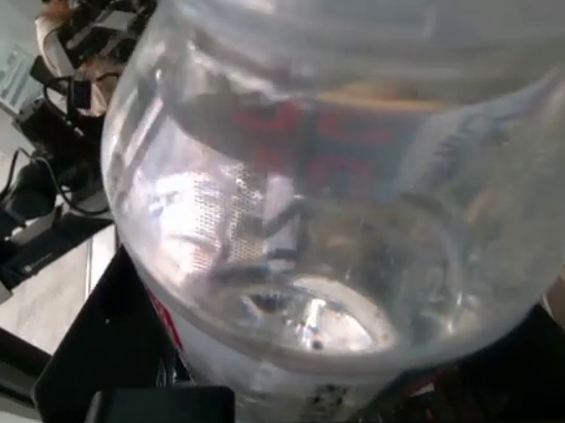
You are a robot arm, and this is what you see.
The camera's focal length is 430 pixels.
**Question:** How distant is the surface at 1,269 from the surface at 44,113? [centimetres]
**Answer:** Around 29.3 cm.

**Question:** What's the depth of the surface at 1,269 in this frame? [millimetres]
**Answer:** The depth is 701 mm.

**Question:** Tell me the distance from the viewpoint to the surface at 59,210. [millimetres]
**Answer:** It's 684 mm away.

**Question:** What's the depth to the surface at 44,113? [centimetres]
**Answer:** About 60.4 cm from the camera.

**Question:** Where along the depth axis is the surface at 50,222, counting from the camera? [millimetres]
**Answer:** The camera is 688 mm from the surface at 50,222.

